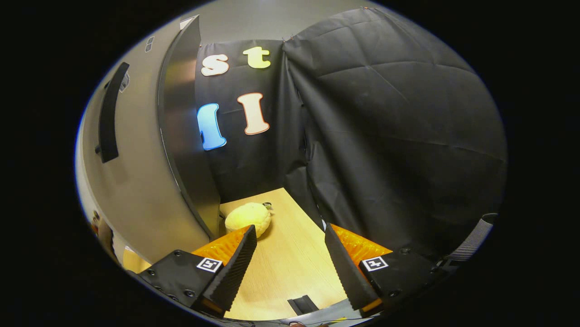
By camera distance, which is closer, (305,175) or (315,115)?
(315,115)

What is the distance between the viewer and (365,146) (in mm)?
614

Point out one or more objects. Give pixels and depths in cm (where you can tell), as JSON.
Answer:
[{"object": "wooden floor", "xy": [290, 267], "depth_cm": 34.2}, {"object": "pale yellow plush ball", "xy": [248, 218], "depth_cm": 47.5}, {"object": "small dark strip", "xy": [303, 304]}]

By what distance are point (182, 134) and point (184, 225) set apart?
0.27 m

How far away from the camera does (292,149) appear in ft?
3.24

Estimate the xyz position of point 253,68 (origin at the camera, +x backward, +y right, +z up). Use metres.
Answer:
(-0.751, -0.257, 0.768)

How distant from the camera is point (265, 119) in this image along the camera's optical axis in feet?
2.95

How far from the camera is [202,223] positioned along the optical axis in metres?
0.31

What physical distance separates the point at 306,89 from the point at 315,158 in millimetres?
523

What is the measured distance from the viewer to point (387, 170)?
54.7 centimetres

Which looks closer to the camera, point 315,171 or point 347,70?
point 347,70

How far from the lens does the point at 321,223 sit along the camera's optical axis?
0.97 metres

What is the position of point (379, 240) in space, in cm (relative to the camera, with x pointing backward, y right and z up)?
(-61.1, 50.6, -47.2)

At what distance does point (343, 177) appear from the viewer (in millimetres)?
779

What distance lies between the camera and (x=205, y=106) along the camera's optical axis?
2.088 feet

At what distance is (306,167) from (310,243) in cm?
64.8

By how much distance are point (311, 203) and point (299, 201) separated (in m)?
0.09

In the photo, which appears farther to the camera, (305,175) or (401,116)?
(305,175)
